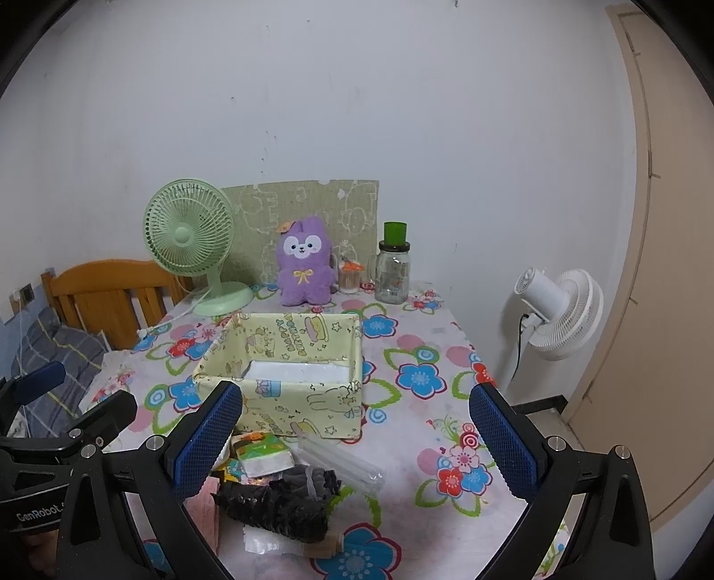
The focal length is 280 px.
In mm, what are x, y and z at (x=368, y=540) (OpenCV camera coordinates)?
(14, 229, 195)

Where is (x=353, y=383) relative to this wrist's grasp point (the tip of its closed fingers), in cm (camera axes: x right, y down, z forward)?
(-0.2, 4.3, 14.1)

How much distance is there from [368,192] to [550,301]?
57.4 centimetres

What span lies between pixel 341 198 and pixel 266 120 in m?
0.297

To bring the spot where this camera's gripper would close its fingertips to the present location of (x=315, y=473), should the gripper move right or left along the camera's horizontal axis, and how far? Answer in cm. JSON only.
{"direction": "left", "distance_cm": 4.0}

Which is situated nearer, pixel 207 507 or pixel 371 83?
pixel 207 507

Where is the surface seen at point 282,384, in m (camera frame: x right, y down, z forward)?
(-0.075, 0.081, 0.268)

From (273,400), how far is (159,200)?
0.469 m

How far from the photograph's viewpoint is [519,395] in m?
1.062

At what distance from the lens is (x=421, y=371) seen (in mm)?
432

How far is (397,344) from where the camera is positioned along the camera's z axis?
502 mm

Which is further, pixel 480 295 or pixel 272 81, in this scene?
pixel 480 295

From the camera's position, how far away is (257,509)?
185 millimetres

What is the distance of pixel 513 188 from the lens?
25.68 inches

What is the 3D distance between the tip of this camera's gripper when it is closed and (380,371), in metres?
0.316

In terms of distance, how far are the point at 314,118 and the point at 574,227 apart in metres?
0.894

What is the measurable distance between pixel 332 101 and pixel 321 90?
0.043 m

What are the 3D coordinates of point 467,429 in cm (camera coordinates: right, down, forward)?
(15.1, 16.6, 32.0)

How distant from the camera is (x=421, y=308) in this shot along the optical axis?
24.74 inches

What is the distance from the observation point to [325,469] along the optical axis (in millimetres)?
254

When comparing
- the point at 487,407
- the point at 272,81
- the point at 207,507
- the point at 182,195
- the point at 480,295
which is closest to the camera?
the point at 487,407

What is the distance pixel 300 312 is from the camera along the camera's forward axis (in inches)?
24.26

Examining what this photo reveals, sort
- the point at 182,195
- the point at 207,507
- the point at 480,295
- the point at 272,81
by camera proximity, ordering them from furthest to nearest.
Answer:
the point at 480,295, the point at 272,81, the point at 182,195, the point at 207,507

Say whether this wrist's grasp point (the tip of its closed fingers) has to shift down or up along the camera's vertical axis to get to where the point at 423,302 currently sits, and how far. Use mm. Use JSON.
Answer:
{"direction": "up", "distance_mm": 45}

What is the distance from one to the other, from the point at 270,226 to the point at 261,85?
1.311 ft

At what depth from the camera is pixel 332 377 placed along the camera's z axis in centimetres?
40.7

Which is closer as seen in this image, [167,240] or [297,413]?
[297,413]
